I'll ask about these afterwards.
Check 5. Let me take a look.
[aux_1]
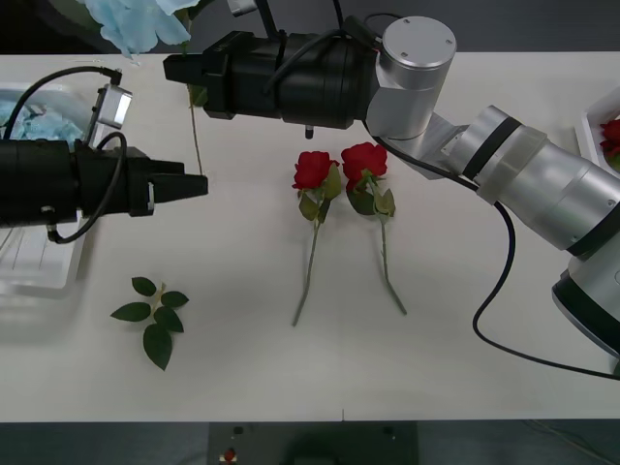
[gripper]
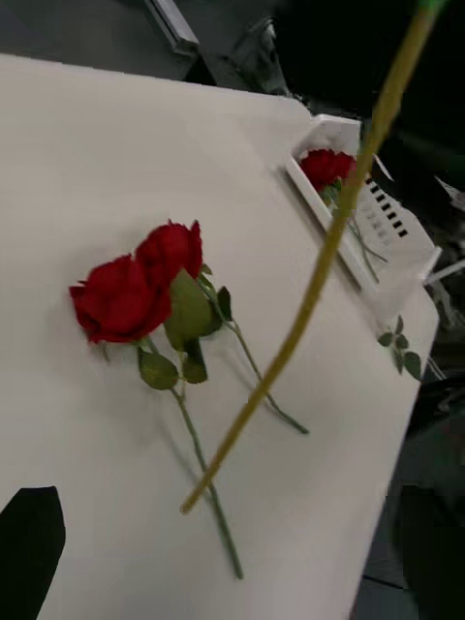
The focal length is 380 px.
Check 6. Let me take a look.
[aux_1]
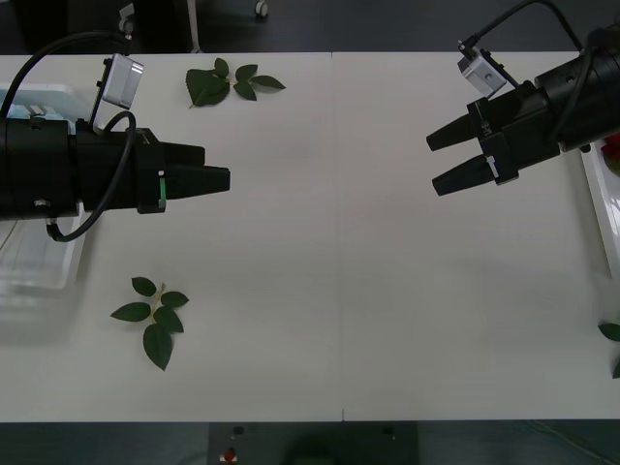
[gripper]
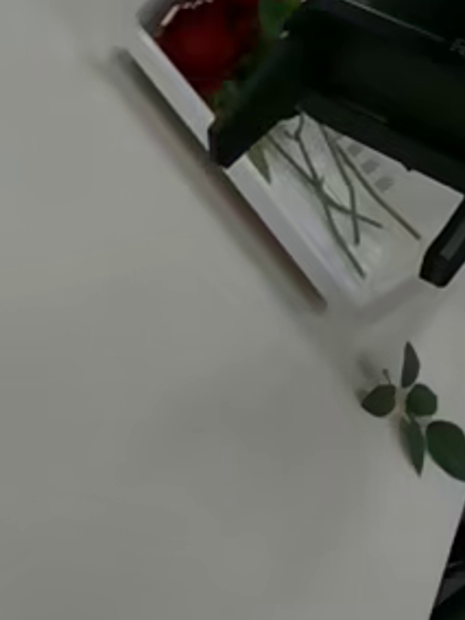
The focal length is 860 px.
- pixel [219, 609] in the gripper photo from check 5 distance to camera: 31.7 centimetres.
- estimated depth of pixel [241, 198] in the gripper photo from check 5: 62.6 centimetres.
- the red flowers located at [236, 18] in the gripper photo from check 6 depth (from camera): 79.9 centimetres.
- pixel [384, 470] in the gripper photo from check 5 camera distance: 56.2 centimetres.
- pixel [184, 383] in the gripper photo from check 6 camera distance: 60.9 centimetres.
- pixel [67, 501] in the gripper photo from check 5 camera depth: 27.8 centimetres.
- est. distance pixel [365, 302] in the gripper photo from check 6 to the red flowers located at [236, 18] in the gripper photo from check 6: 29.6 centimetres.
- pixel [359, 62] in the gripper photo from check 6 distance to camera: 35.9 centimetres.
